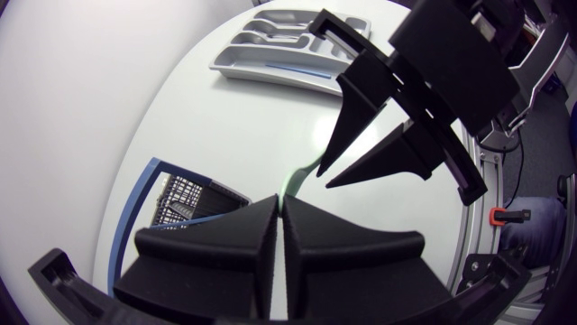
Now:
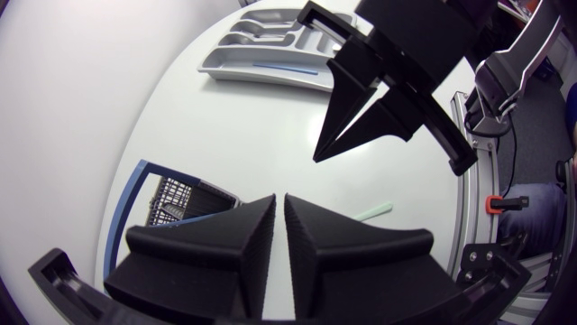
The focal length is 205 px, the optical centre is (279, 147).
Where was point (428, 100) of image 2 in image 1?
moved
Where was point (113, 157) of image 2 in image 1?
[118, 150]
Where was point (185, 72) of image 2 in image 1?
[195, 68]
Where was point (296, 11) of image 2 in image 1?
[310, 14]
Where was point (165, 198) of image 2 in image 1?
[173, 196]
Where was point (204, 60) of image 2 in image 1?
[215, 57]
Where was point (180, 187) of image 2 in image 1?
[189, 185]
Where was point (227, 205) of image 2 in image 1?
[236, 205]
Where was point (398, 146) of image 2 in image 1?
hidden
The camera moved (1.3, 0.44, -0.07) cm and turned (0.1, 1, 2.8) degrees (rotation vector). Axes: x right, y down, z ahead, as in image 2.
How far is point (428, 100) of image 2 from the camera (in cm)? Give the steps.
Same point in image 1: it moved, so can't triangulate
Estimated depth ≈ 9.9 cm
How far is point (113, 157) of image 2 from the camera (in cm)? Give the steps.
Same point in image 1: (118, 150)
Lens distortion: too large to triangulate
Estimated depth ≈ 51.6 cm
